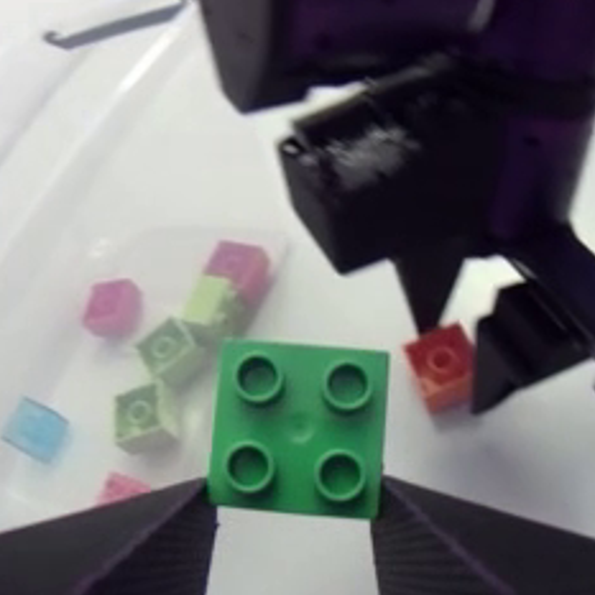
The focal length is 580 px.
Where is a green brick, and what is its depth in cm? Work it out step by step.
Position in the image: (300, 420)
Opposite edges: (216, 421), (384, 436)
Span in the image = sqrt((384 - 216)**2 + (436 - 421)**2) = 169 px
Physical span ~ 3.1 cm
Distance from the camera = focal length * physical span / span in the image = 580 * 3.1 / 169 = 10.6 cm
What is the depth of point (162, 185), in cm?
24.0
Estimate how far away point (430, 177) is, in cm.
15.4
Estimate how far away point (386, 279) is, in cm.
33.1
